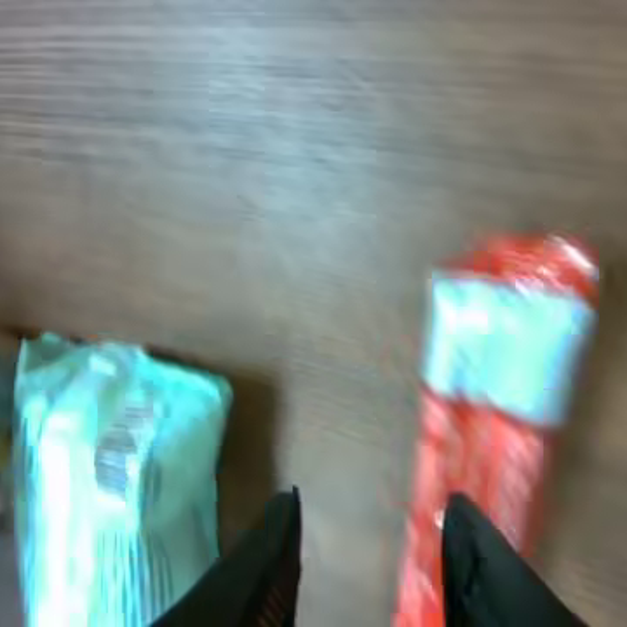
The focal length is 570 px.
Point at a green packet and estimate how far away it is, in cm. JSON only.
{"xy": [119, 410], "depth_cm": 15.0}
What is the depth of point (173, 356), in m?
0.170
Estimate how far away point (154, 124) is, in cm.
16.1
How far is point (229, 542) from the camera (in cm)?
17.2
